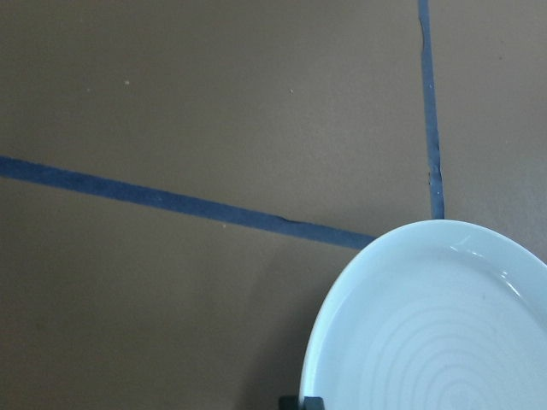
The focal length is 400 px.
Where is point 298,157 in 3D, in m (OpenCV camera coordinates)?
(0.014, -0.028, 0.227)

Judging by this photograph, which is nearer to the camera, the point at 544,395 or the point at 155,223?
the point at 155,223

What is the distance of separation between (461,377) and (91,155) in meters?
0.221

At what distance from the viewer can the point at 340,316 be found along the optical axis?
0.190 metres

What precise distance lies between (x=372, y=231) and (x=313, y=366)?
87 millimetres

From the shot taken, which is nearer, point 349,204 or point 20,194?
point 20,194

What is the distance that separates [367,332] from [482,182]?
0.453ft

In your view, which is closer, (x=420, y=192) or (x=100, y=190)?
(x=100, y=190)

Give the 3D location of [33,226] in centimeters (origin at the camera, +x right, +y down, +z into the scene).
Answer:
(-10.8, 0.9, 17.8)

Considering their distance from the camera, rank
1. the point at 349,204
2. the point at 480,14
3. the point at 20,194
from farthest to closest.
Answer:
the point at 480,14, the point at 349,204, the point at 20,194

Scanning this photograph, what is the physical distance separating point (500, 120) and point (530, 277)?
0.120 m

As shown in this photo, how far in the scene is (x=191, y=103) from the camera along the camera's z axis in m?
0.218

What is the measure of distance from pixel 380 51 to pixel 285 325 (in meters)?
0.196

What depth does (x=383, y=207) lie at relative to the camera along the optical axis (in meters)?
0.235

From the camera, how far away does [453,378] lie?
20.6 cm

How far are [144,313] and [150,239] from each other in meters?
0.034

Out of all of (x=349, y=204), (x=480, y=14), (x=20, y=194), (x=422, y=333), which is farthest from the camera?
(x=480, y=14)

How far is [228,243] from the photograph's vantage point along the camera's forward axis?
19.7cm

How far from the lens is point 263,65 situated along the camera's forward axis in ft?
0.792

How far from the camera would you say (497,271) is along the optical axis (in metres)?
0.229

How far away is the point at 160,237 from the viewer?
0.627 ft

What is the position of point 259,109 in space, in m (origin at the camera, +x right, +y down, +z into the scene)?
(-0.008, -0.056, 0.229)

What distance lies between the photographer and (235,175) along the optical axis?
0.213 metres
